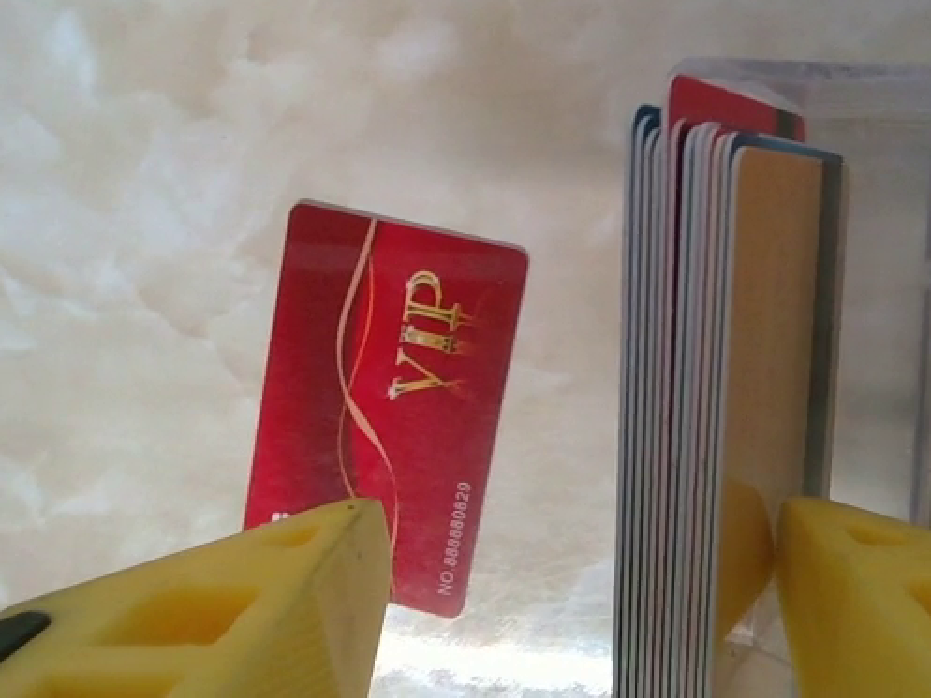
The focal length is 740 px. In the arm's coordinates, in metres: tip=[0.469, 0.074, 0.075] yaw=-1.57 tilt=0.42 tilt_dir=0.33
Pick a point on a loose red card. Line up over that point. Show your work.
Loose red card: pixel (390, 399)
Spot straight below the gripper: (623, 407)
Gap right in the picture ≈ -0.051 m
Gap up in the picture ≈ 0.001 m
Picture right, in the arm's axes = (cos(yaw), sin(yaw)) = (cos(-1.57), sin(-1.57)) = (0.001, -1.000)
Picture up, in the arm's axes = (-sin(yaw), cos(yaw)) = (1.000, 0.001)
Move = gap right × picture right + gap up × picture up = -0.051 × (0.001, -1.000) + 0.001 × (1.000, 0.001) = (0.001, 0.051) m
Goal = tip + move = (0.469, 0.074) + (0.001, 0.051) = (0.470, 0.125) m
Distance to move = √(0.001² + 0.051²) = 0.051 m
Lined up before the move (within 0.02 m)? 0.051 ≥ 0.02, so no
